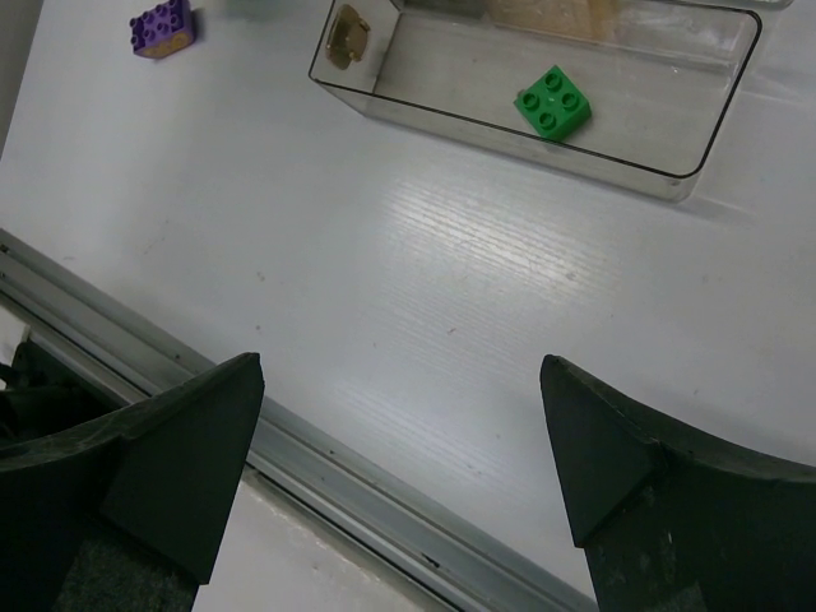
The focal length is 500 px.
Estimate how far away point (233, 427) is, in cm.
12.8
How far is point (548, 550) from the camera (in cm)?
30.1
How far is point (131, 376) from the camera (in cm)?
45.6
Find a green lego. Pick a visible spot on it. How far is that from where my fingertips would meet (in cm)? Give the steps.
Where the fingertips would meet: at (399, 366), depth ≈ 14.9 cm
Green lego: at (553, 105), depth ≈ 28.9 cm
Forward = object depth − fingertip depth = 28.9 − 14.9 = 14.0 cm
Right of the fingertips ≈ 8.4 cm
Down from the fingertips ≈ -13.4 cm
Straight-line distance = √(forward² + right² + down²) = √(14.0² + 8.4² + (-13.4)²) = 21.1 cm
